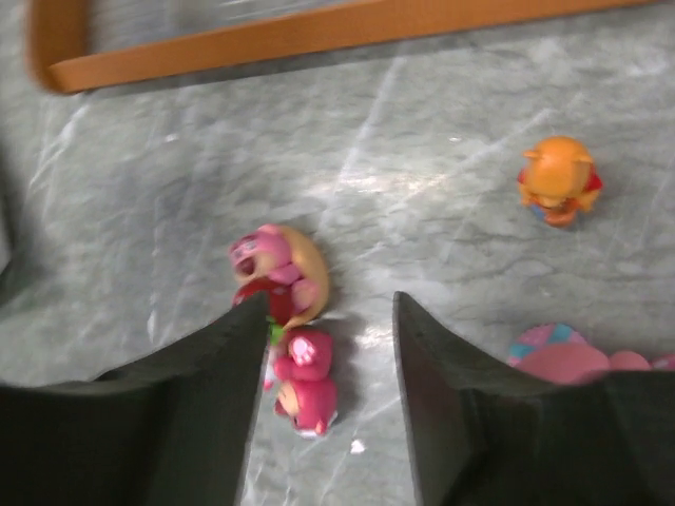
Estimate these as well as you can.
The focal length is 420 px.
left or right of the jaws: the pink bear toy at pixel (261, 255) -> left
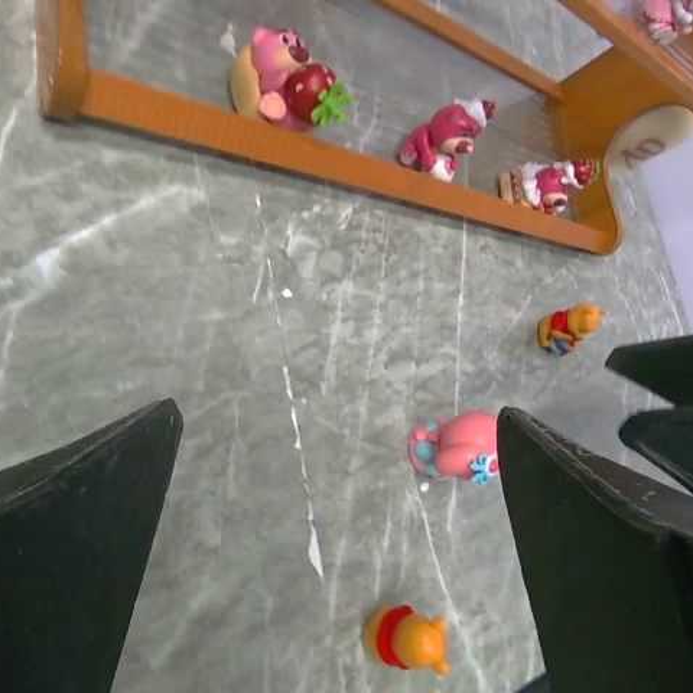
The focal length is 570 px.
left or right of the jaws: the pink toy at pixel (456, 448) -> right
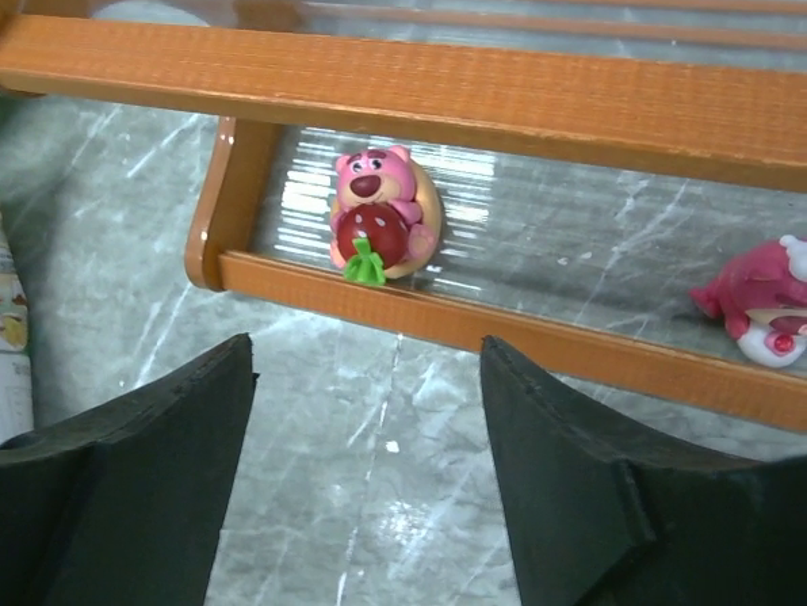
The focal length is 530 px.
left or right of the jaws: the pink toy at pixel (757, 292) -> right
